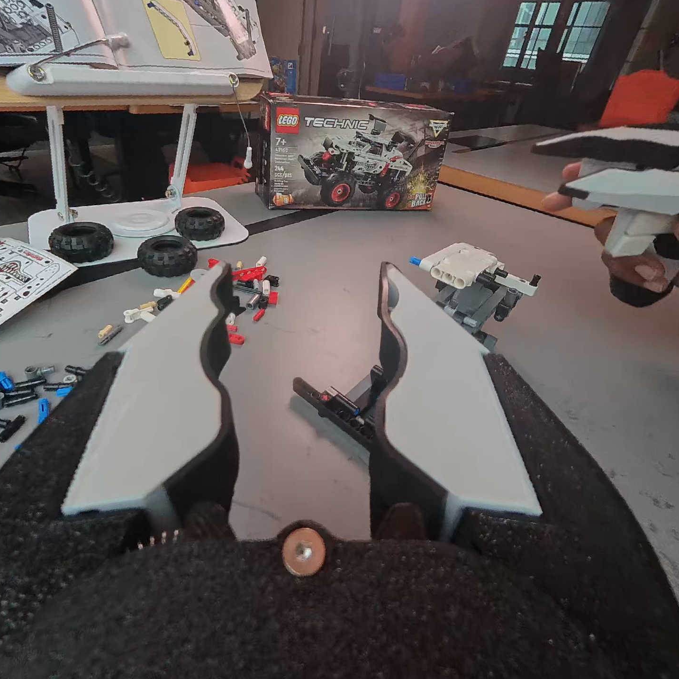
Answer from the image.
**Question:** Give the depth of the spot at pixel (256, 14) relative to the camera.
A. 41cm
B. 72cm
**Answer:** A

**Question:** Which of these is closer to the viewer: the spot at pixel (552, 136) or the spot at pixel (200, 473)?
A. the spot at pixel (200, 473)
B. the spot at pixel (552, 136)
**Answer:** A

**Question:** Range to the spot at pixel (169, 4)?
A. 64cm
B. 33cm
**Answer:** B

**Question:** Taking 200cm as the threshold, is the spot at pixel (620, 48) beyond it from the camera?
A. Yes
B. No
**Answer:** A

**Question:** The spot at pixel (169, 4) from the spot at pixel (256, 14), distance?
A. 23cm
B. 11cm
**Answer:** B

